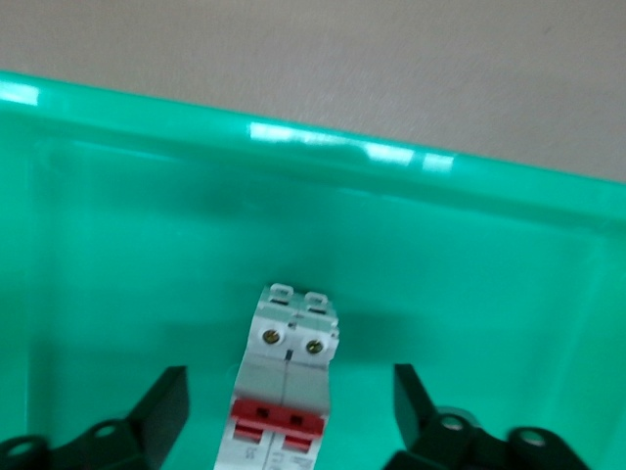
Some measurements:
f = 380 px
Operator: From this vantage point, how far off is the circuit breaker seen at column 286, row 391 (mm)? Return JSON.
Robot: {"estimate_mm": 135}
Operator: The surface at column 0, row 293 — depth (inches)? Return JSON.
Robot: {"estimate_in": 7.1}
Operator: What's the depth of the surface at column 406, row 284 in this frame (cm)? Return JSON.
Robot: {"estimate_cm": 18.7}
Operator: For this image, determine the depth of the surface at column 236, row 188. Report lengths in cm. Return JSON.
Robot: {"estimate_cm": 17.7}
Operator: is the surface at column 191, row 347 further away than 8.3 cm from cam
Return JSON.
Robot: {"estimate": true}
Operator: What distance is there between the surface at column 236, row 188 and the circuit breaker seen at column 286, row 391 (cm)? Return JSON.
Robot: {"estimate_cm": 9.2}
